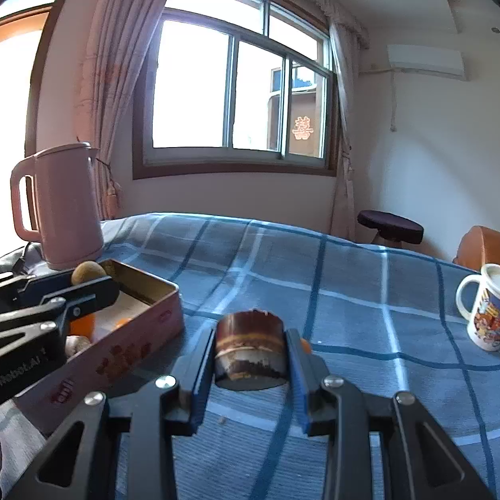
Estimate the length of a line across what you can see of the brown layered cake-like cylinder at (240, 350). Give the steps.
Real span ≈ 3.1 cm
Opposite edges: (215, 350), (285, 350)
Apparent span = 285 - 215 = 70 px
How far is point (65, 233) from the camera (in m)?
0.35
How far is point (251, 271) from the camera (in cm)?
36.1
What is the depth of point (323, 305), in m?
0.30
